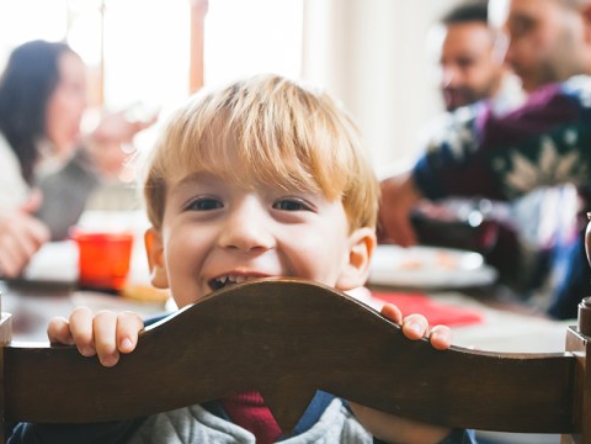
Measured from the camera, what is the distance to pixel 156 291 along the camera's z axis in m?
1.47

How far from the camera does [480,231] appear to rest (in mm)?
2018

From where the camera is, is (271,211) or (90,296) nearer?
(271,211)

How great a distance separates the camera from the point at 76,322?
2.11ft

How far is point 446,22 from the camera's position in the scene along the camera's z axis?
2.86 meters

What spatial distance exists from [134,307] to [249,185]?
0.68 m

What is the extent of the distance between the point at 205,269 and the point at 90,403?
22 cm

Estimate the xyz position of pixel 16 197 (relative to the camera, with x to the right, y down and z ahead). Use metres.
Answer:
(-0.80, -0.07, 2.37)

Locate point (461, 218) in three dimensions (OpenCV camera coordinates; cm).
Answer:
(41, -1, 206)

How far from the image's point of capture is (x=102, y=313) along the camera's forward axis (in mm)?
643

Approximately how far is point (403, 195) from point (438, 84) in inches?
60.1

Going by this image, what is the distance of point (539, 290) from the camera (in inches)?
75.2

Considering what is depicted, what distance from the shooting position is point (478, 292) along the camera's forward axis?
5.64 ft

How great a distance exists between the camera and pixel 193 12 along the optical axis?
3.58 metres

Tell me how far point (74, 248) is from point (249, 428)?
4.22 ft

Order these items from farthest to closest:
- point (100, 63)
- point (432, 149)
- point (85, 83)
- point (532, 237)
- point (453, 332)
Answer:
point (100, 63) > point (85, 83) > point (532, 237) > point (432, 149) > point (453, 332)

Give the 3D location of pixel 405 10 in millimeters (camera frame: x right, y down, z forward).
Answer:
(478, -917, 3631)

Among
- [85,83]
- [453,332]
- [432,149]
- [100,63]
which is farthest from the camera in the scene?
[100,63]

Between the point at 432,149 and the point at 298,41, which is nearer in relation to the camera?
the point at 432,149

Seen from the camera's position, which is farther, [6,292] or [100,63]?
[100,63]

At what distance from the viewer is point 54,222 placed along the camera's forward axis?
2369 mm

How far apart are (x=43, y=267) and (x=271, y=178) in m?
1.07

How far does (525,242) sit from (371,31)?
1850 millimetres
